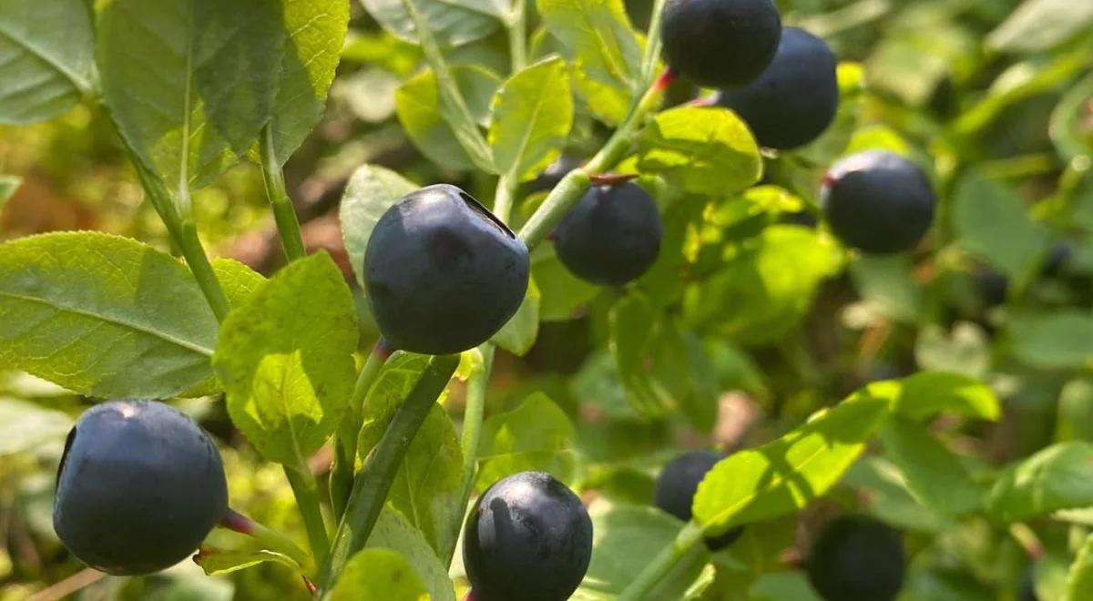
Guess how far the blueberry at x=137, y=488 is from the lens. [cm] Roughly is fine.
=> 8 centimetres
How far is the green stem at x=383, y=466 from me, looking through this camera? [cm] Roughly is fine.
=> 9 centimetres
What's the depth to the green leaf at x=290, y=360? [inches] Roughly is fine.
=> 3 inches
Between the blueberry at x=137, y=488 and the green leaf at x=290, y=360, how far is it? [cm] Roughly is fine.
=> 1 centimetre
